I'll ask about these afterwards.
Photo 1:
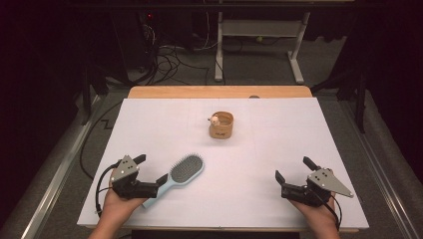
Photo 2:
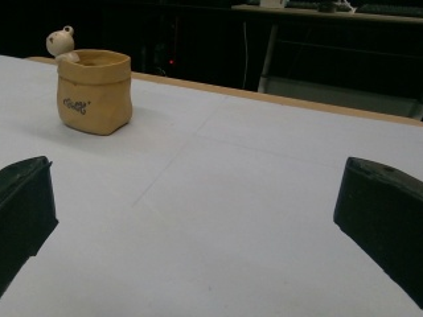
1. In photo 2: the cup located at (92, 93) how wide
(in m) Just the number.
0.079
